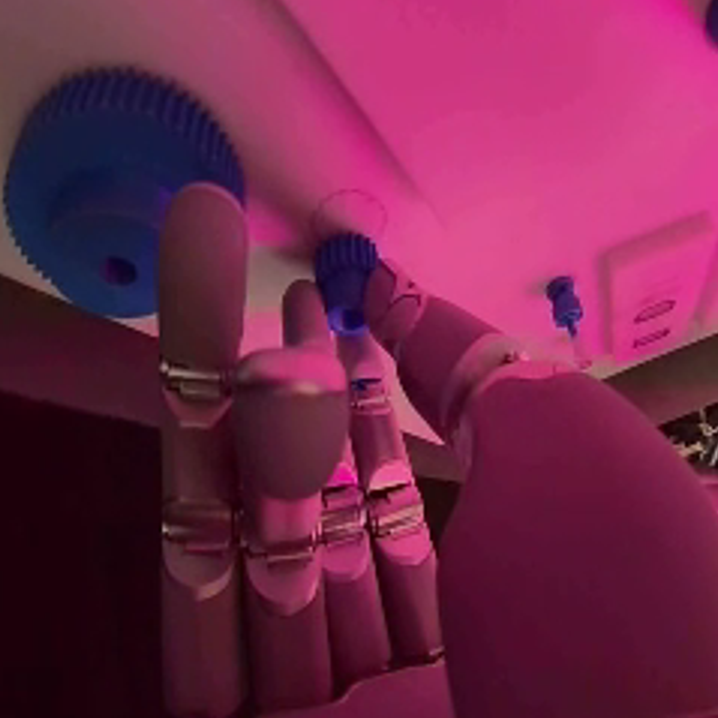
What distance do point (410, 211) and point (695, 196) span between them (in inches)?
4.38

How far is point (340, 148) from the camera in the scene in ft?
0.33

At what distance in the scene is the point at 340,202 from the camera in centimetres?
11.5

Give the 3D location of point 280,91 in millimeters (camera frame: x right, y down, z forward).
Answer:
(-19, -47, 85)

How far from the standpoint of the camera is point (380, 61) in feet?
0.23

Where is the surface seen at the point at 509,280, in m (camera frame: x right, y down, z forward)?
(0.060, -0.027, 0.157)

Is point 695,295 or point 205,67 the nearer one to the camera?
point 205,67

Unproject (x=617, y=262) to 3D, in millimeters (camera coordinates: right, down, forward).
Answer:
(104, -35, 142)

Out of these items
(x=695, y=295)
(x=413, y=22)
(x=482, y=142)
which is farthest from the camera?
(x=695, y=295)

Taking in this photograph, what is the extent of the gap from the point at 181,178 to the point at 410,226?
7.1 cm

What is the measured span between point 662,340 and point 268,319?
23.1cm

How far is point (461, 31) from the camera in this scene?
6.6 centimetres

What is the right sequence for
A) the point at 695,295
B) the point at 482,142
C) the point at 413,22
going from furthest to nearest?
the point at 695,295, the point at 482,142, the point at 413,22

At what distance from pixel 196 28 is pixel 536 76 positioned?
0.07m

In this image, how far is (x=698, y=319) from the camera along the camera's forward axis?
19.6 centimetres

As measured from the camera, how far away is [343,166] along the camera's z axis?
105 mm

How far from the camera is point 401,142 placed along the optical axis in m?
0.09

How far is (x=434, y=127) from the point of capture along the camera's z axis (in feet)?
0.28

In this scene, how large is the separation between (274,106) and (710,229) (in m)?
0.17

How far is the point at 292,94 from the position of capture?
0.09m

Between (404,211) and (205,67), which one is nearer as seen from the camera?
(205,67)

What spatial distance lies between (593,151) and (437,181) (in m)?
0.04
